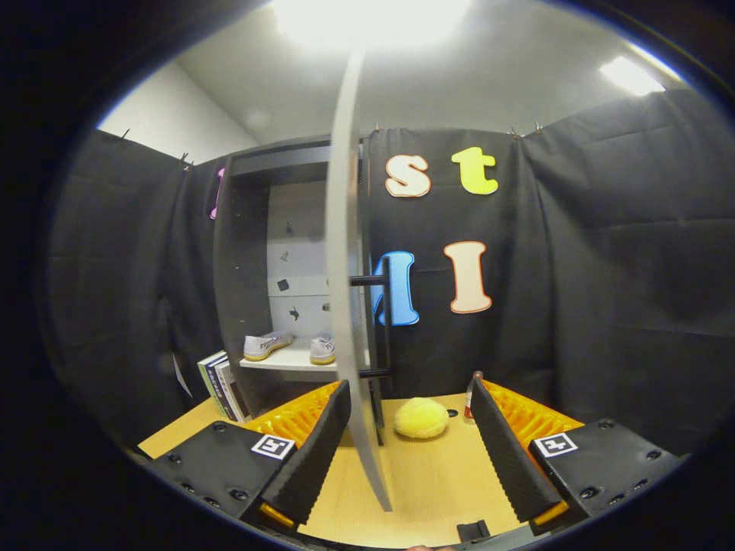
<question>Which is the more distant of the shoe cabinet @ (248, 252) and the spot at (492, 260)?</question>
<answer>spot at (492, 260)</answer>
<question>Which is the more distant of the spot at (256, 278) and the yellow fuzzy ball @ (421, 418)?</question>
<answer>spot at (256, 278)</answer>
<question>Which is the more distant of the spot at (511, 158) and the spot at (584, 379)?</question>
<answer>spot at (511, 158)</answer>
